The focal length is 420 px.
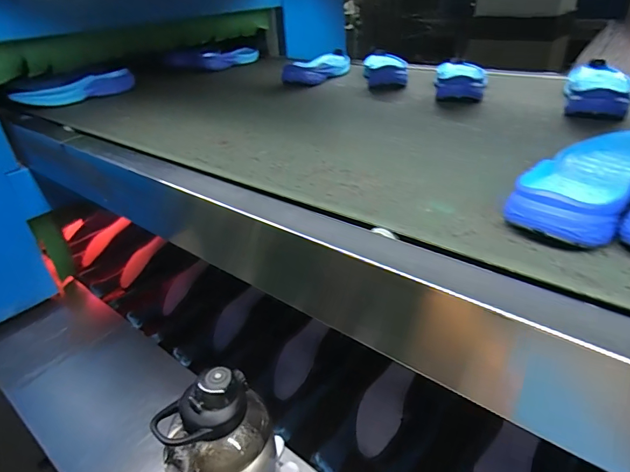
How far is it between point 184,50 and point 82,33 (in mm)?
264

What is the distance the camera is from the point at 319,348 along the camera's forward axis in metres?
0.754

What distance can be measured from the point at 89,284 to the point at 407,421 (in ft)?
2.462

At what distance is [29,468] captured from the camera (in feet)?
3.000

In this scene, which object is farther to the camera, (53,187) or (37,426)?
(53,187)

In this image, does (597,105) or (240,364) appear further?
(240,364)

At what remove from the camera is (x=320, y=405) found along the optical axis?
0.740 m

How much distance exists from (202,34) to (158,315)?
725 millimetres

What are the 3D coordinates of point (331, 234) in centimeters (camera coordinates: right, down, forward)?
(1.5, -0.1, 37.5)

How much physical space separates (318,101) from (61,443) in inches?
27.77

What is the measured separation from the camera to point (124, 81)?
0.908 meters

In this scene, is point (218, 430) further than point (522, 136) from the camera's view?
No

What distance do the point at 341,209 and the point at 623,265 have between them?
0.235 meters

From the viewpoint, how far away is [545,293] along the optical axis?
300 mm

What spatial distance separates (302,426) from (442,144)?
1.663 feet

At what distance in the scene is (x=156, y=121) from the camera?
2.382 ft

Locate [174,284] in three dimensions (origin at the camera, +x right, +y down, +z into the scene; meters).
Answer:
(-0.325, 0.111, 0.971)

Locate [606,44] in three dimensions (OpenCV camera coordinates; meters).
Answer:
(0.806, -0.530, 1.152)

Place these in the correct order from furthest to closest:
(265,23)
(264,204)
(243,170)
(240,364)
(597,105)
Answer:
(265,23) > (240,364) > (597,105) > (243,170) > (264,204)

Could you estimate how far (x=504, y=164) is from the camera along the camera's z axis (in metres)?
0.480

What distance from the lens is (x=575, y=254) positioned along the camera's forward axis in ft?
1.078

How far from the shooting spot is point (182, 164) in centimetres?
53.4

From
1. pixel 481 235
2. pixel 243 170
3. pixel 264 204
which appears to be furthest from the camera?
pixel 243 170
